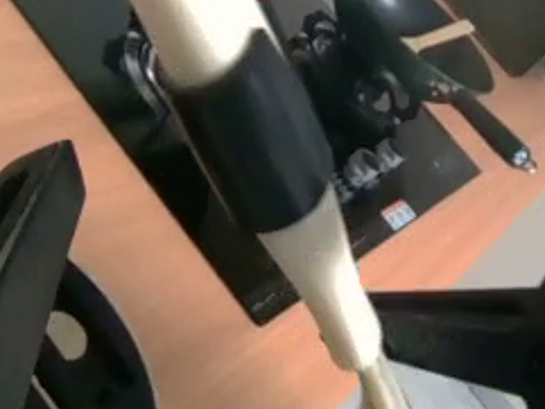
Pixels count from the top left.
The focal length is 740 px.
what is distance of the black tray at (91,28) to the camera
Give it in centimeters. 74.0 centimetres
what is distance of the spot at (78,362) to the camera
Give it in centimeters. 24.5 centimetres
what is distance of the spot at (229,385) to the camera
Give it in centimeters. 57.8 centimetres
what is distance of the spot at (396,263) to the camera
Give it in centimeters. 85.3 centimetres
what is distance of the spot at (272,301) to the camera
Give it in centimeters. 67.6 centimetres
